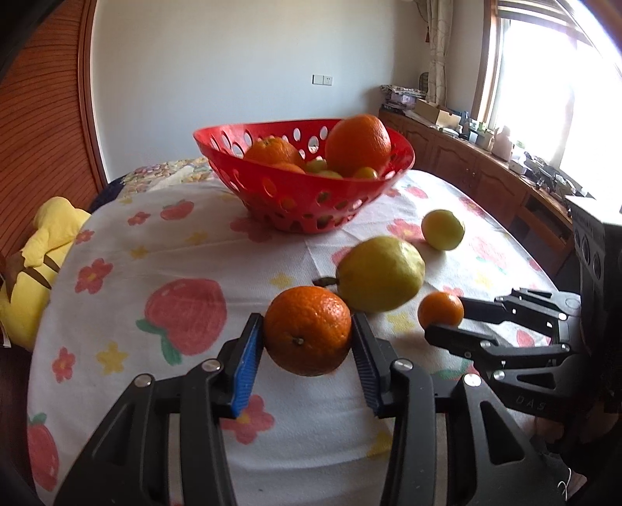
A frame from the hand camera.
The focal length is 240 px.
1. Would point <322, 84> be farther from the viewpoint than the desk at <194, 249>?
Yes.
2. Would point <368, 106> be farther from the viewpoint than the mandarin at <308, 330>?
Yes.
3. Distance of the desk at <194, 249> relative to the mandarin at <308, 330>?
Approx. 178 mm.
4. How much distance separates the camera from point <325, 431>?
Approx. 119 mm.
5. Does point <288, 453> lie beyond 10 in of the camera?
No.
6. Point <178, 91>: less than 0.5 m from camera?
No.
